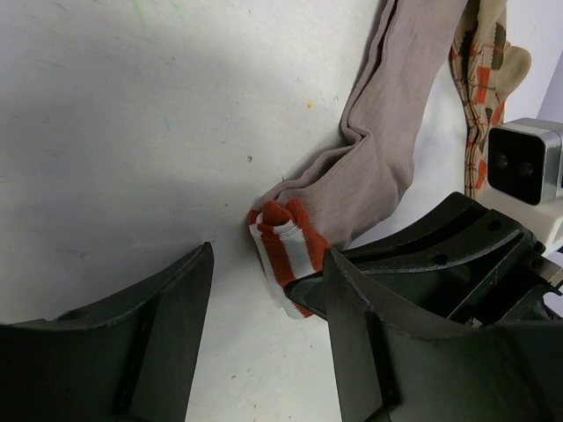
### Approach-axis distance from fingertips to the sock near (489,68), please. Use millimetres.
214 mm along the approach axis.

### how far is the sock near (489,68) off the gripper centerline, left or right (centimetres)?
Just about 19.0 cm to the right.

